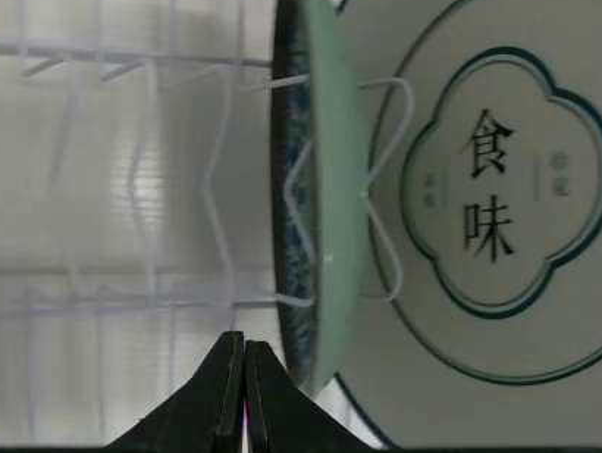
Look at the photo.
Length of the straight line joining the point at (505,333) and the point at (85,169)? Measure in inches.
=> 7.4 inches.
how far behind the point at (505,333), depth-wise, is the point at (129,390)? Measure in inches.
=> 3.2 inches.
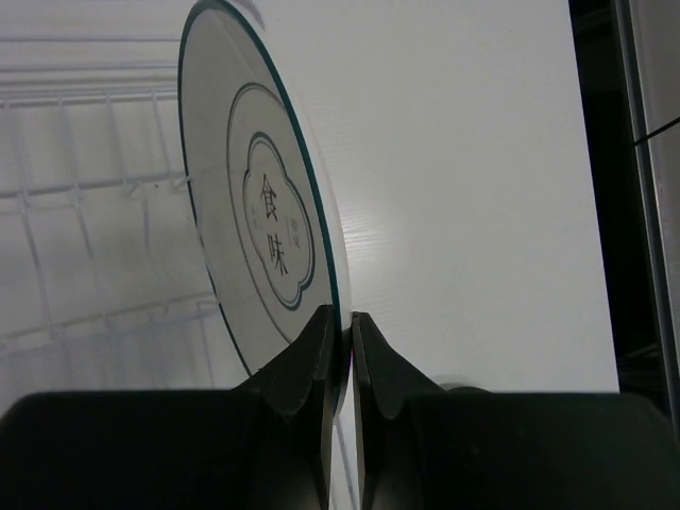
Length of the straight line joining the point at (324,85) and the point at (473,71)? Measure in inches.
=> 6.6 inches.
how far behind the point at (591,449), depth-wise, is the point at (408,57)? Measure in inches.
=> 14.8 inches.
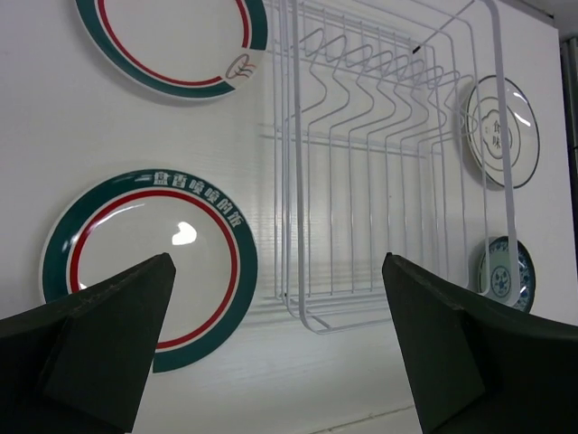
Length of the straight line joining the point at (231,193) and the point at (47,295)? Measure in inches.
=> 7.8 inches.
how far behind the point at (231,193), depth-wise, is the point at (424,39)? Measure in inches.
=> 6.6 inches.
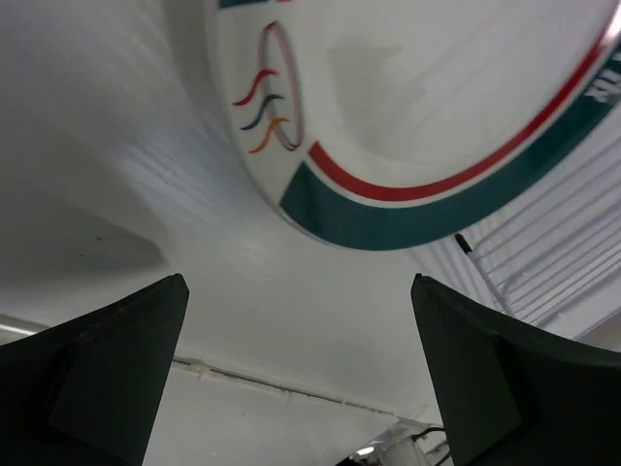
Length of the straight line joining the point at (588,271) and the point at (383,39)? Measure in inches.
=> 16.9 inches.
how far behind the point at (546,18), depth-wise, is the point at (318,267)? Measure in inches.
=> 2.1 inches.
